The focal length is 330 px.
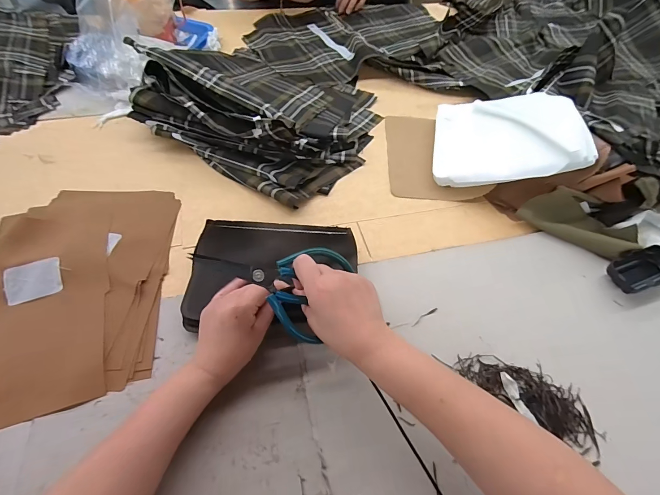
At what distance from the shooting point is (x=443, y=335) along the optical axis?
44.2cm

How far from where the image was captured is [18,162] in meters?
0.582

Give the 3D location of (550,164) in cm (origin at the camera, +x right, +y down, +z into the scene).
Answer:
(34.3, -12.8, 51.9)

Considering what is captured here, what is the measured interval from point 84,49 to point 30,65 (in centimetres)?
11.8

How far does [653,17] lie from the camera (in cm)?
88.9

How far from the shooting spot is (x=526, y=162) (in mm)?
541

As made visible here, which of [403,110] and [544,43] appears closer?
[403,110]

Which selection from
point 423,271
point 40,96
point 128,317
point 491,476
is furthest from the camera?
point 40,96

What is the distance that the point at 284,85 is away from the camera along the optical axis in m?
0.706

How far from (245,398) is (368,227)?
309mm

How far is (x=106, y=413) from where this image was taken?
38.0cm

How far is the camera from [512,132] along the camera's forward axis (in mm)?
584

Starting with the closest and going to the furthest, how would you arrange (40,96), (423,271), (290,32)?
1. (423,271)
2. (40,96)
3. (290,32)

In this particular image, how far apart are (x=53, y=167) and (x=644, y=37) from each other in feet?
4.798

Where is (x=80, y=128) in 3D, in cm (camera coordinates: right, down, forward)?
(-48.1, -22.9, 64.6)

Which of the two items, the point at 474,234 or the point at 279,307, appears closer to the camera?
the point at 279,307

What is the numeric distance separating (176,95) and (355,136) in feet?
1.071

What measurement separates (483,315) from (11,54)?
1.035m

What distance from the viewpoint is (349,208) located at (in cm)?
56.7

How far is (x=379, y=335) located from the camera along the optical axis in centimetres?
32.6

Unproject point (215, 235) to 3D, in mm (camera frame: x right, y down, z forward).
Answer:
(-160, -17, 468)

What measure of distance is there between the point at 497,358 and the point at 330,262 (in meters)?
0.248

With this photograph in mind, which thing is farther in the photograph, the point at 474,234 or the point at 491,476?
the point at 474,234
